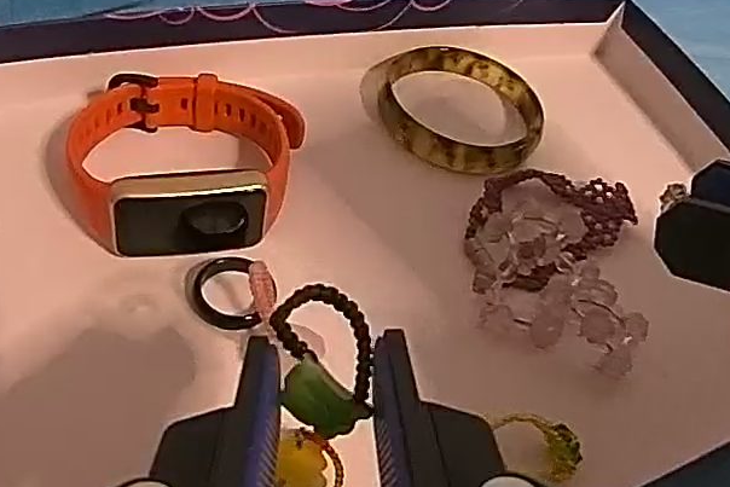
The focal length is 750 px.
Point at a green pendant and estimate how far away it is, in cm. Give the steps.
Position in the image: (317, 399)
Edges: (287, 372), (347, 432)
Size in the image = √((347 − 287)² + (432 − 372)²) = 85 px
Actual size ≈ 1.4 cm
Distance = focal length × actual size ÷ size in the image = 750 × 1.4 ÷ 85 = 12.4 cm
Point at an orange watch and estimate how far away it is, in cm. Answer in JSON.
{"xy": [149, 213], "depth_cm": 19.0}
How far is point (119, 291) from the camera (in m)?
0.191
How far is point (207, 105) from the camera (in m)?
0.232
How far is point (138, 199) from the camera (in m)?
0.185
